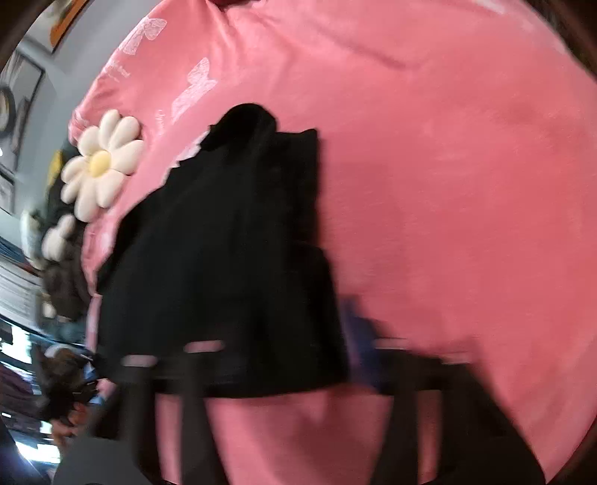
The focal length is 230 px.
Ranking the spot at <340, 246> and the spot at <474, 357> by depth, the farther comes out as the spot at <340, 246>.
The camera sees the spot at <291, 284> at a depth of 11.7 centimetres.
The z-distance from the camera to the spot at <269, 269> is 12.2 centimetres.
The distance between the lens and the spot at <230, 64> is 49.1 centimetres.
The spot at <263, 404> is at a depth of 12.0 centimetres.
The spot at <422, 373> appears at a camera distance of 6.2 centimetres.
The segment joining the spot at <340, 246> and the spot at <291, 284> has a length of 4.1 centimetres.
